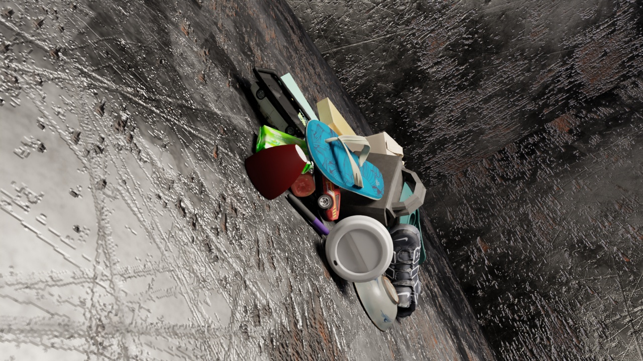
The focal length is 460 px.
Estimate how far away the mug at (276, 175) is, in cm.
82.1
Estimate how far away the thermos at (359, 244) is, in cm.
98.0
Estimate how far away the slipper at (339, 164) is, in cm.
97.4
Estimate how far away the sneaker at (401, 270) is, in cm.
112.1
